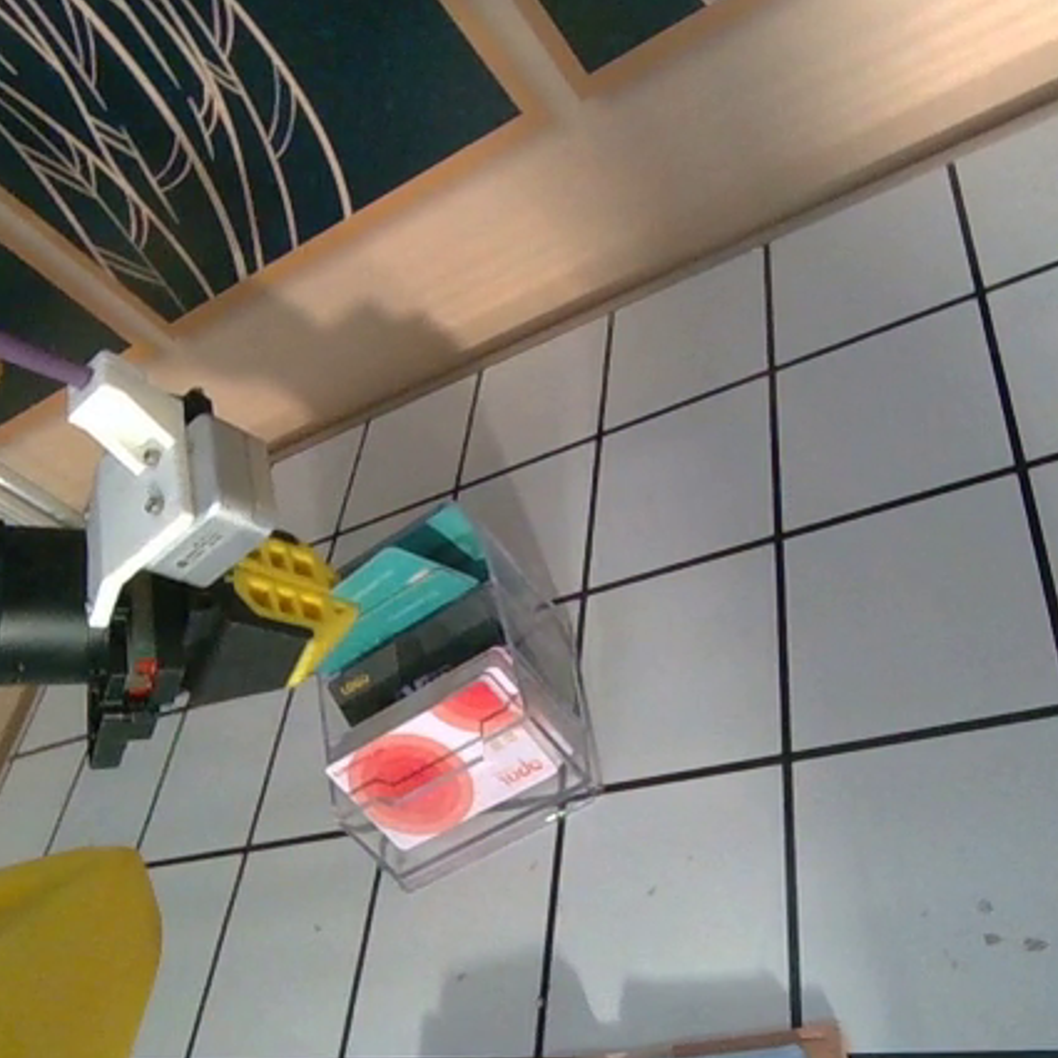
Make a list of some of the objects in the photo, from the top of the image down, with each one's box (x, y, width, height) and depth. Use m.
1. teal card: [321, 505, 167, 172]; 0.432 m
2. clear plastic box: [316, 525, 284, 366]; 0.402 m
3. red and white card: [326, 650, 237, 201]; 0.404 m

